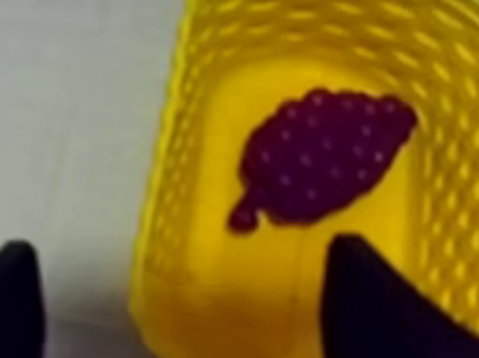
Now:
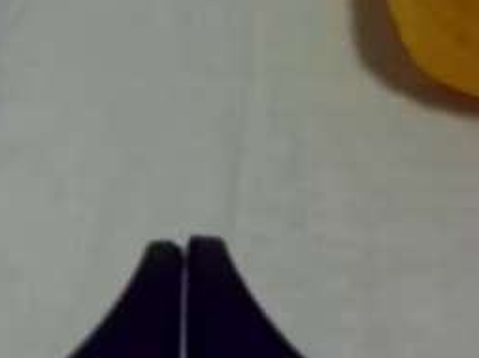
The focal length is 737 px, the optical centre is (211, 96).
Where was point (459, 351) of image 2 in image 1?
out of view
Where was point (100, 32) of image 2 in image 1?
out of view
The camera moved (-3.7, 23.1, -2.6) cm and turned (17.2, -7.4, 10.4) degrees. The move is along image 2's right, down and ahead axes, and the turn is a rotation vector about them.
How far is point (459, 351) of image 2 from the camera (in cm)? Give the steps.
Same point in image 1: out of view, so can't triangulate
Depth by eye ≈ 25.0 cm
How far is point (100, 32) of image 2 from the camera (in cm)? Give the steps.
Same point in image 1: out of view, so can't triangulate
Depth by eye ≈ 37.9 cm
